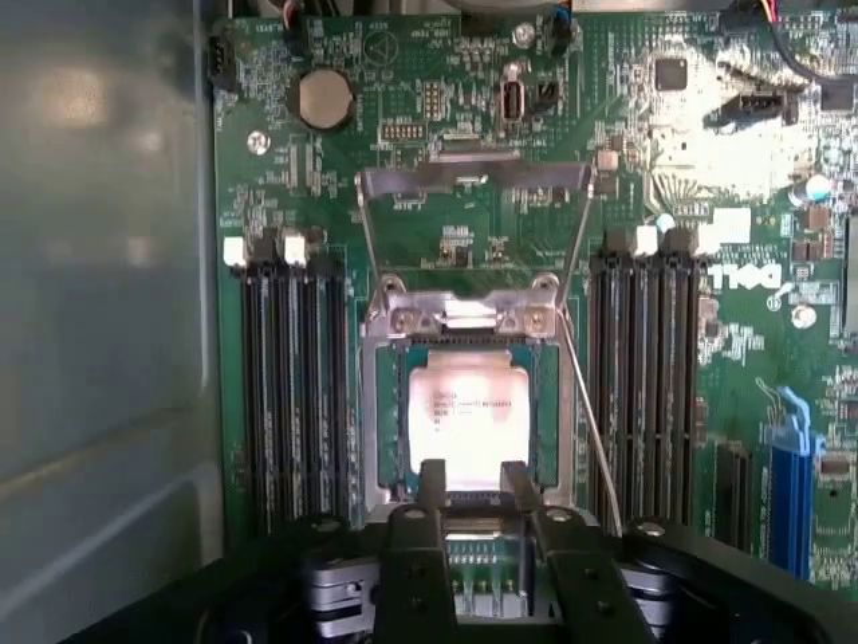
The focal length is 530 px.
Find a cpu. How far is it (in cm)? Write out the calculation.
Location: (469, 409)
Endpoints: (469, 352), (469, 489)
Apparent span = 489 - 352 = 137 px
Actual span ≈ 4.9 cm
Depth = focal length * actual span / apparent span = 530 * 4.9 / 137 = 19.0 cm
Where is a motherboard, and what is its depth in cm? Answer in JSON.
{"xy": [751, 337], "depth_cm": 18.9}
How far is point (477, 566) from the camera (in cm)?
19.5
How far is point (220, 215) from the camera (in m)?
0.190
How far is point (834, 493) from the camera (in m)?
0.192
